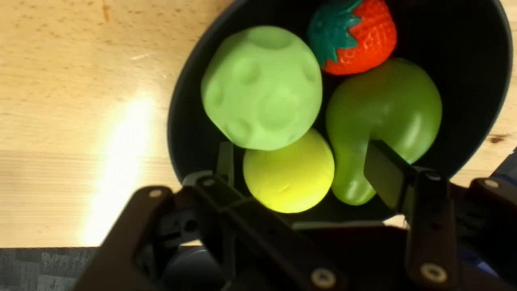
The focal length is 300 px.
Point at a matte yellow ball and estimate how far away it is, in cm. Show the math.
Position in the image: (288, 176)
Edge pixels: (248, 189), (334, 161)
Apparent size = sqrt((334 - 248)**2 + (189 - 161)**2) = 90 px
Actual size ~ 5.4 cm
Depth = focal length * actual size / apparent size = 300 * 5.4 / 90 = 18.0 cm
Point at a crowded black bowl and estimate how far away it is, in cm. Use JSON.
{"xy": [464, 48], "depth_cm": 15.8}
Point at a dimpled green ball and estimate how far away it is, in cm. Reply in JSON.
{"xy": [262, 86], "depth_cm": 13.0}
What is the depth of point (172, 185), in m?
0.250
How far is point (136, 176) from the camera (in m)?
0.240
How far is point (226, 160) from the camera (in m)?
0.139
